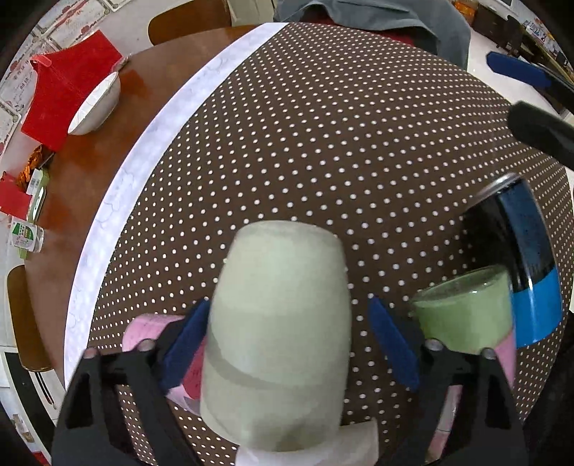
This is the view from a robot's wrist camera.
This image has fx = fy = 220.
Is the spot at (324, 104) farther from the camera than the spot at (363, 234), or is it the other way around?

The spot at (324, 104) sits farther back.

Tell me how far into the scene the spot at (371, 134) sits, measured from the camera. (Unit: cm)

17.4 centimeters from the camera.

Find the depth of the spot at (274, 407). (Unit: cm)

I'd estimate 6.4 centimeters.

Depth check: which is nearer the camera, the spot at (107, 189) or the spot at (296, 199)?

Looks like the spot at (296, 199).

What's the z-distance of the spot at (170, 267) from the camera? (Unit: cm)

The spot at (170, 267) sits about 17.8 centimeters away.

Find the real distance, not the image one, between the spot at (363, 234) and the spot at (324, 104). (Unit: cm)

Roughly 13.7 centimeters.

